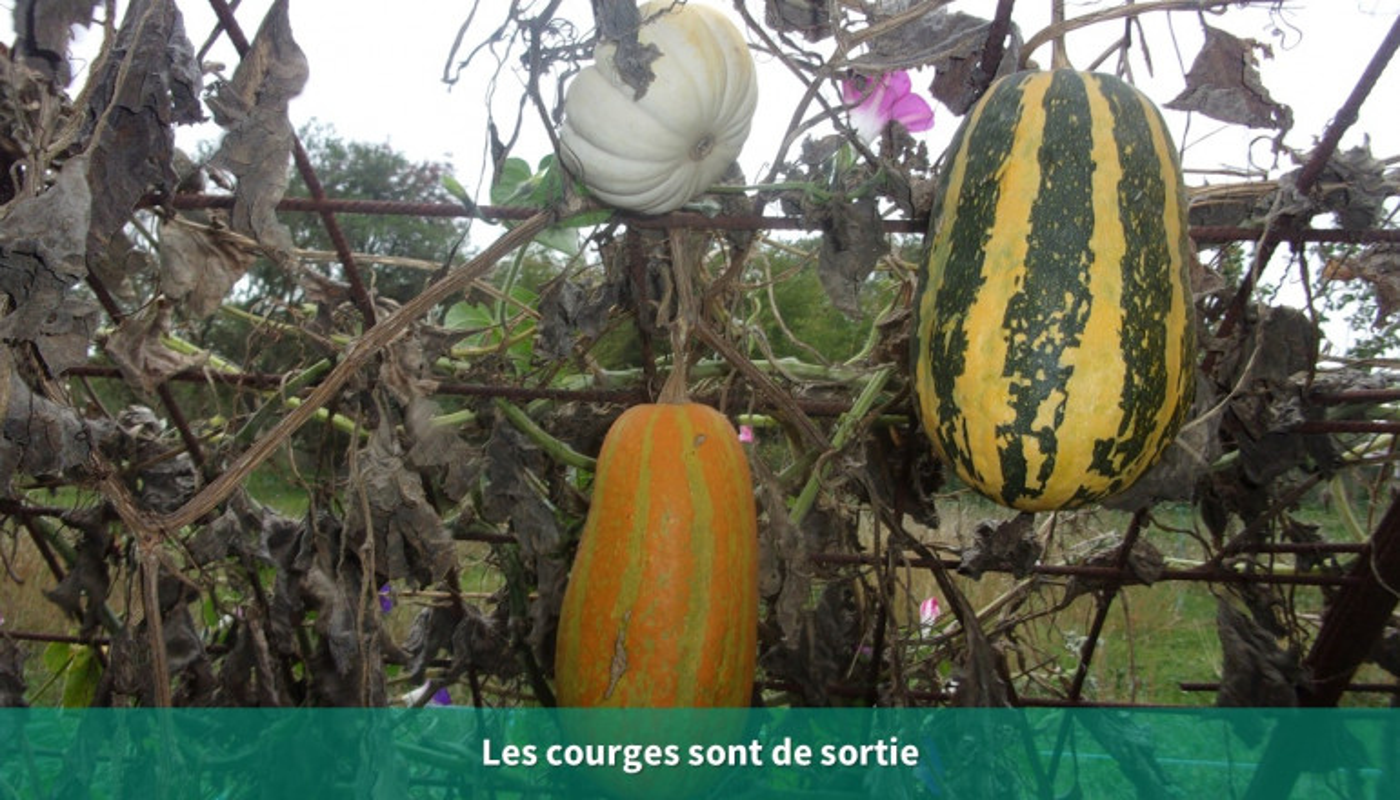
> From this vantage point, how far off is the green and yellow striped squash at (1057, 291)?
Its depth is about 66.2 cm.
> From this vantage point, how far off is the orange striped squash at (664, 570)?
Its depth is about 72.6 cm.
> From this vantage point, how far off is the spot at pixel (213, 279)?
Its depth is about 75.1 cm.
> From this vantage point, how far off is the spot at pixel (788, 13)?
Its depth is about 73.5 cm.
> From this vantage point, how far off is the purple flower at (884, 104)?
Its depth is about 81.5 cm.
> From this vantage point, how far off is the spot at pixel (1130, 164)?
Its depth is about 68.1 cm.
